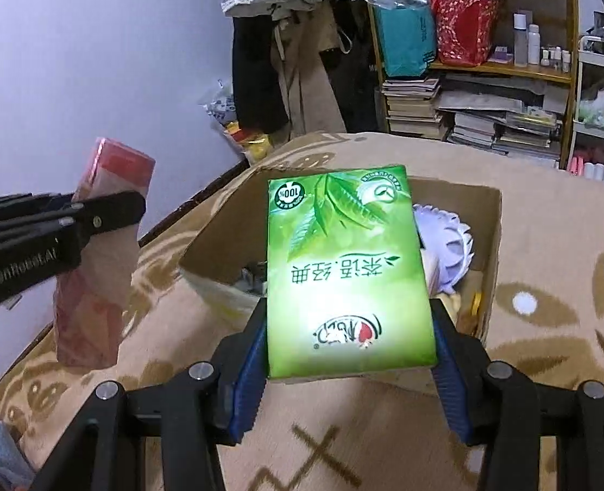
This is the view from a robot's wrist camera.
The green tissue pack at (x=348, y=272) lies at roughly 10.2 centimeters from the camera.
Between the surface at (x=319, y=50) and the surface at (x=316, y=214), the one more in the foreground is the surface at (x=316, y=214).
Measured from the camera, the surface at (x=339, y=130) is 120.3 centimeters away.
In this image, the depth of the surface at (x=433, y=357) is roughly 8.9 centimeters.
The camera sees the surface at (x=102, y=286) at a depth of 16.1 centimeters.
